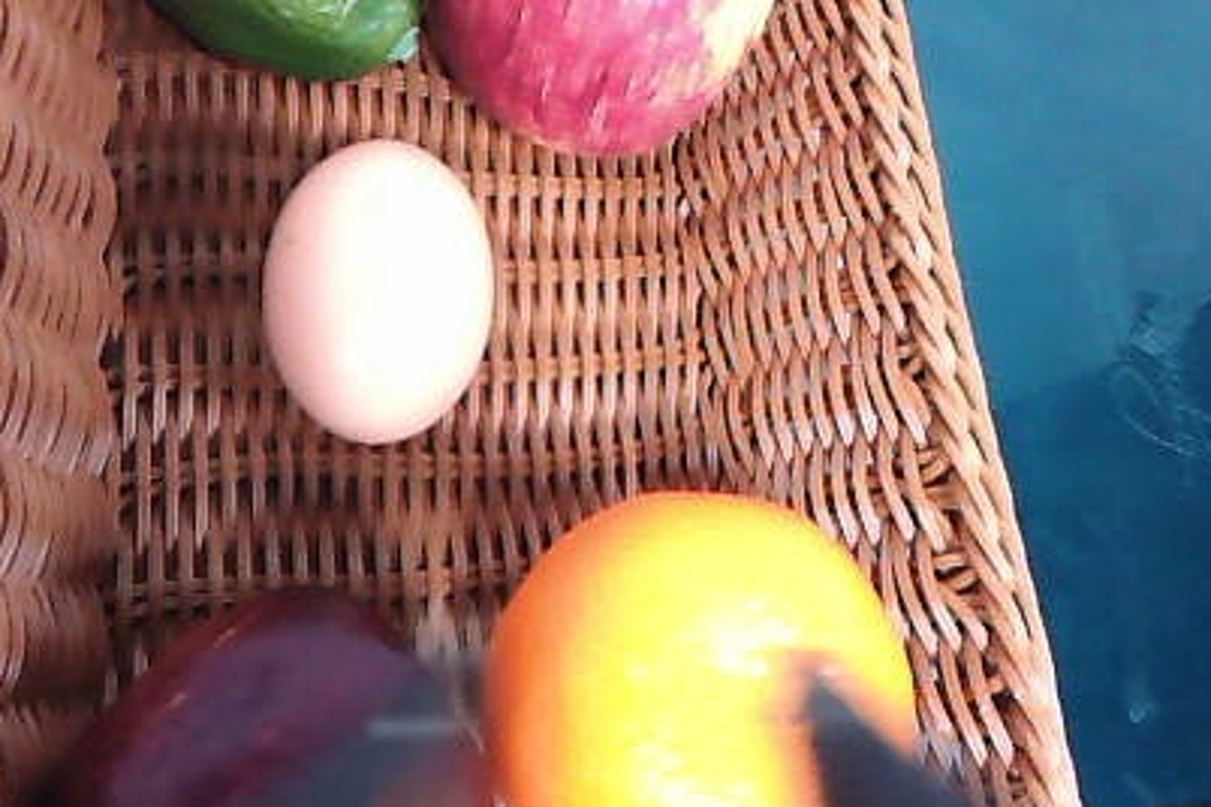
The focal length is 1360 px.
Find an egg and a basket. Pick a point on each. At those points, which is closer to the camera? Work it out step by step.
Egg: pixel (381, 254), depth ~ 25.1 cm
Basket: pixel (730, 308), depth ~ 31.4 cm
Depths: 25.1 < 31.4
Answer: egg
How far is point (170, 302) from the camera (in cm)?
27.4
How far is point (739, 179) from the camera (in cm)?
31.6
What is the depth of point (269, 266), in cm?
25.7
